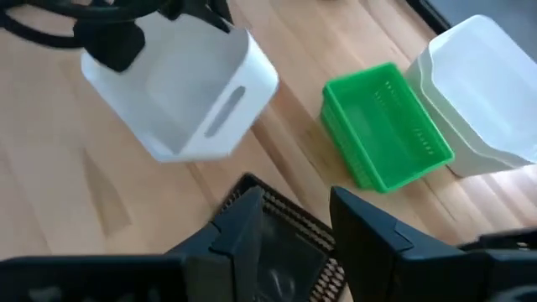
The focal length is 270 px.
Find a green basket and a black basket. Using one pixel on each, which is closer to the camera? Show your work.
Green basket: pixel (387, 137), depth ≈ 40.4 cm
Black basket: pixel (300, 275), depth ≈ 32.5 cm
Depths: 32.5 < 40.4
Closer to the camera: black basket
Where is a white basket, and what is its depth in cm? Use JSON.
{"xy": [170, 110], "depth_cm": 27.3}
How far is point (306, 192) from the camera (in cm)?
36.2
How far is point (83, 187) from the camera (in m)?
0.317
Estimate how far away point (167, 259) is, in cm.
3.5
